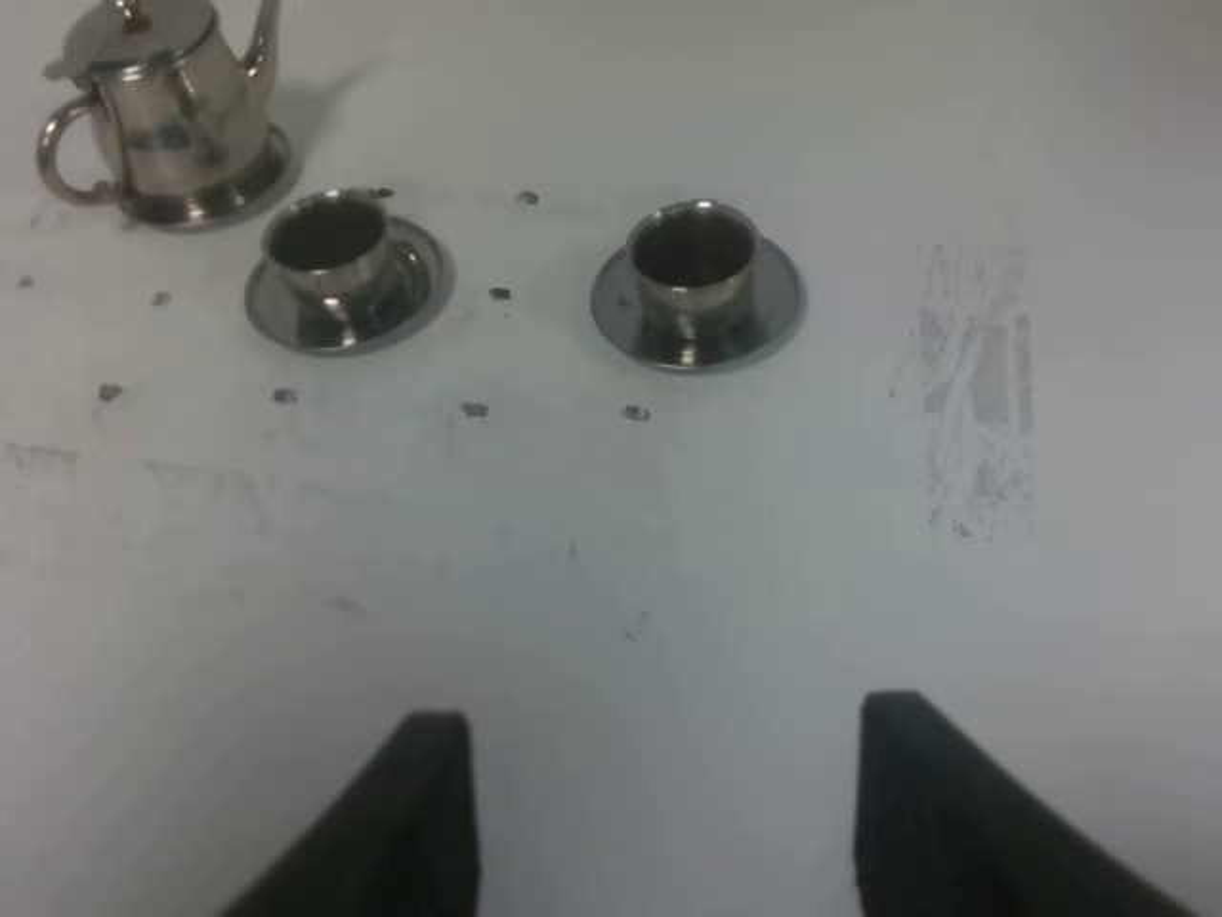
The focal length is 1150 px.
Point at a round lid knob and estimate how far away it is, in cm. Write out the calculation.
Position in the image: (125, 37)
Edges: (65, 41), (206, 31)
Span in pixels = √((206 − 65)² + (41 − 31)²) = 141 px
Real span ≈ 6.9 cm
Distance = focal length × real span ÷ span in pixels = 1150 × 6.9 ÷ 141 = 56.3 cm
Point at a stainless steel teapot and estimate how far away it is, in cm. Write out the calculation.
Position in the image: (188, 144)
Edges: (56, 112), (264, 112)
Span in pixels = 264 − 56 = 208 px
Real span ≈ 10.6 cm
Distance = focal length × real span ÷ span in pixels = 1150 × 10.6 ÷ 208 = 58.6 cm
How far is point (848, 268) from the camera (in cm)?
53.6
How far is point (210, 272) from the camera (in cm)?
57.8
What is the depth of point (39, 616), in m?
0.450
